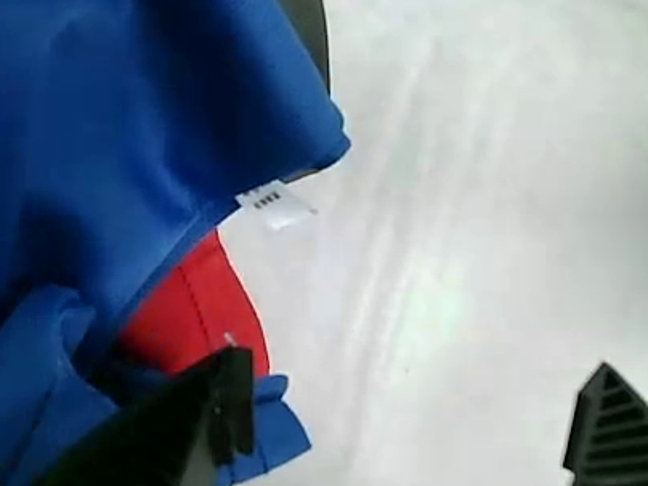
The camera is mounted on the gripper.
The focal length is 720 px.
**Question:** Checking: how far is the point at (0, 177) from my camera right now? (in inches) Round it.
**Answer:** ~5 in

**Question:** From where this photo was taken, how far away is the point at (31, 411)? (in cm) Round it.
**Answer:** ~12 cm

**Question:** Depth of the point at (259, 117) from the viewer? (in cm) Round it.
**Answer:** ~13 cm

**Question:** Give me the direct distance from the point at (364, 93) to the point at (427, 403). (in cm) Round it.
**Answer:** ~10 cm

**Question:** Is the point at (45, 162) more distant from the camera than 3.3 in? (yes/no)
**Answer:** yes

